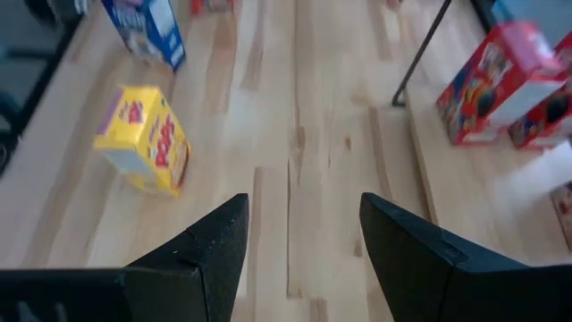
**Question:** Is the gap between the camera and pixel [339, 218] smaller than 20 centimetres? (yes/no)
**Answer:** No

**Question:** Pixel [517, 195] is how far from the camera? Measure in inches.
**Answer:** It's roughly 12.9 inches from the lens.

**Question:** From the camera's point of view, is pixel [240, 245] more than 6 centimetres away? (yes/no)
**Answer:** Yes

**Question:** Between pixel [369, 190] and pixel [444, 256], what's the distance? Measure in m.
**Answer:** They're about 0.321 metres apart.

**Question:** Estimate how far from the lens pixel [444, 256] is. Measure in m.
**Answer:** Pixel [444, 256] sits about 0.062 metres away.

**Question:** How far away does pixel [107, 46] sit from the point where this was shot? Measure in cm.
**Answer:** Its depth is about 47.8 centimetres.

